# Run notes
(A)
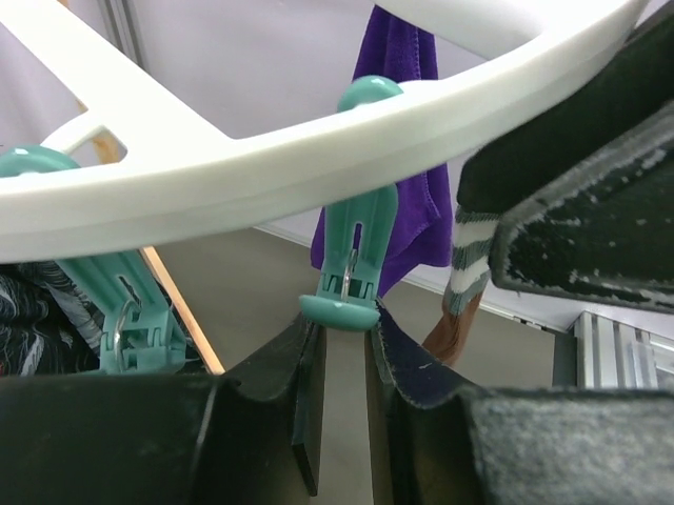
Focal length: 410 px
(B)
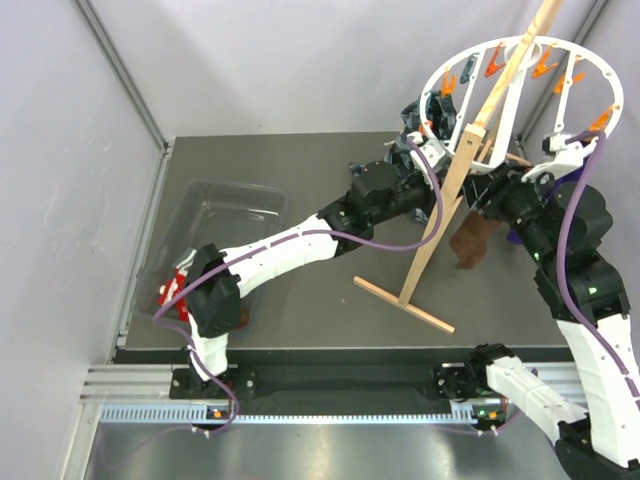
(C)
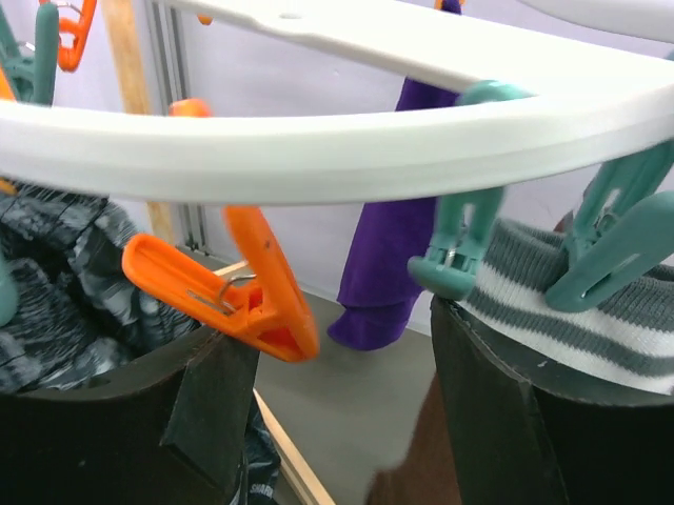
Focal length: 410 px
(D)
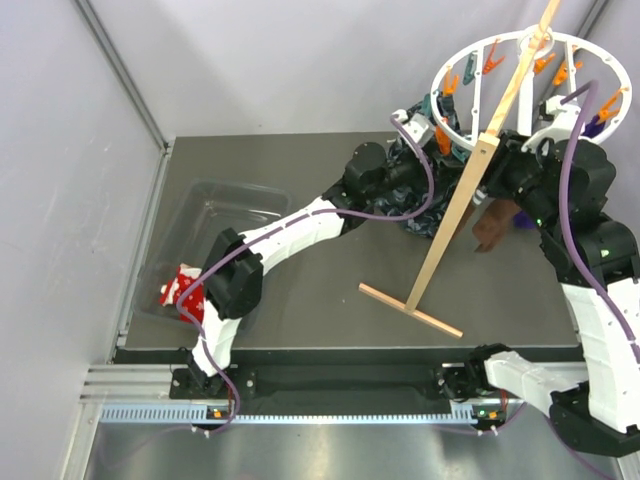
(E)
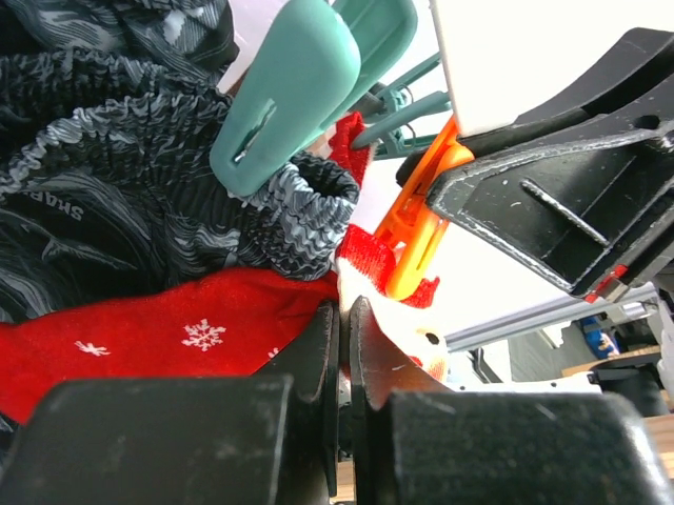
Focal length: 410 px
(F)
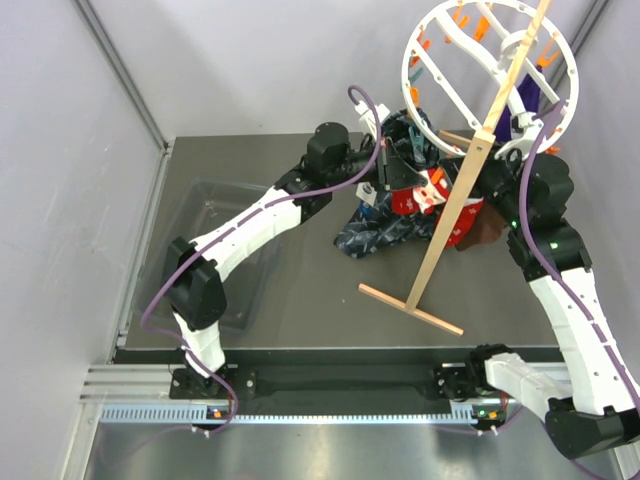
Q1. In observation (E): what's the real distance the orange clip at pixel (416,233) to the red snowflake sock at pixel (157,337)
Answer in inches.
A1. 3.9 inches.

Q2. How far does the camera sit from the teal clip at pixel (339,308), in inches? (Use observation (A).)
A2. 4.1 inches.

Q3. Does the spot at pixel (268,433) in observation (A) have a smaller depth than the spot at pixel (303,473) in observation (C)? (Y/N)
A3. Y.

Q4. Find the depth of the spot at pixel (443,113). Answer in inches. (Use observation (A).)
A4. 2.6 inches.

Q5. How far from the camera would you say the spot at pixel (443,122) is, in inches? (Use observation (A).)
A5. 2.6 inches.

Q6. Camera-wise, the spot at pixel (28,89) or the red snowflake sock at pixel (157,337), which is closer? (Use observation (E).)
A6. The spot at pixel (28,89).

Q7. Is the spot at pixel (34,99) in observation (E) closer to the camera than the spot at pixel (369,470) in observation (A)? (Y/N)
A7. Y.

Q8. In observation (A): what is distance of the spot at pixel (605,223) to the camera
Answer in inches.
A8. 2.3 inches.

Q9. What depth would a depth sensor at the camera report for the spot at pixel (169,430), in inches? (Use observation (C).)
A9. 2.9 inches.

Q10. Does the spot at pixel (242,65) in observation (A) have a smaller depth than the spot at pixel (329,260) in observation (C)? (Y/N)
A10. Y.

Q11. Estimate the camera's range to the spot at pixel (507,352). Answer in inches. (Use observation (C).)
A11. 3.6 inches.

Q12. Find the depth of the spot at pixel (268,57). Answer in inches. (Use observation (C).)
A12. 21.0 inches.

